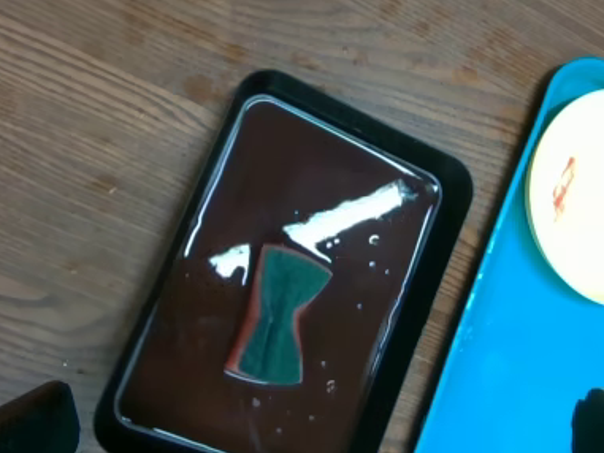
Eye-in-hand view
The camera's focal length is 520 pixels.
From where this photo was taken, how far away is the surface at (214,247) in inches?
14.7 in.
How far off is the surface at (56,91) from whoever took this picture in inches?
14.1 in.
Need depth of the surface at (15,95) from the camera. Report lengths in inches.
13.9 in.
